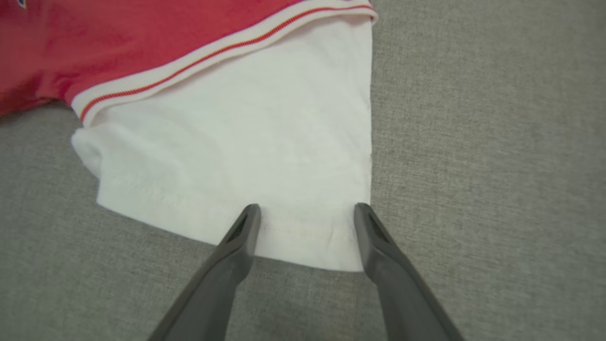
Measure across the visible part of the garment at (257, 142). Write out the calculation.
Real size: about 13.4 cm
Edges: (72, 142), (370, 143)
Size in the image = sqrt((370 - 72)^2 + (143 - 142)^2) = 298 px
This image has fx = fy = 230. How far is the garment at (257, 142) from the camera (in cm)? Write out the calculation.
Depth = focal length * real size / size in the image = 230 * 13.4 / 298 = 10.3 cm
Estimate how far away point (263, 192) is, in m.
0.107
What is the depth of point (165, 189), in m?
0.105
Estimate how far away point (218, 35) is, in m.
0.123
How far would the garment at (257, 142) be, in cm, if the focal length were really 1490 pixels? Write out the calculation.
Depth = focal length * real size / size in the image = 1490 * 13.4 / 298 = 67.0 cm
